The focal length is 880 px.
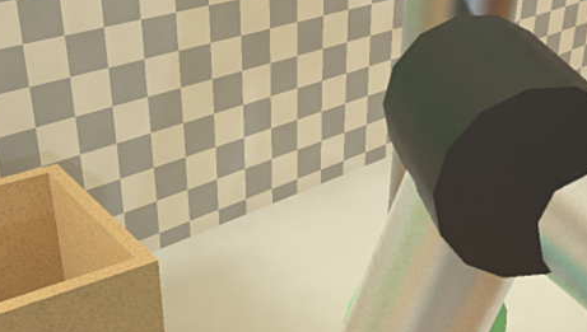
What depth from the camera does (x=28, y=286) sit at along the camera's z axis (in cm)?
83.5

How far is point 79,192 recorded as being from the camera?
2.525 feet

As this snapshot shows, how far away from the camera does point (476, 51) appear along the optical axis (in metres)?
0.382

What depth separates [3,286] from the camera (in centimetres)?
82.0

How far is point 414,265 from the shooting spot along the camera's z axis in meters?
0.397

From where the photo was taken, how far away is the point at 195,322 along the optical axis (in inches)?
34.76

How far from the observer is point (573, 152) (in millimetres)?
351

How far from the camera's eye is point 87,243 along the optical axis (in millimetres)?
765
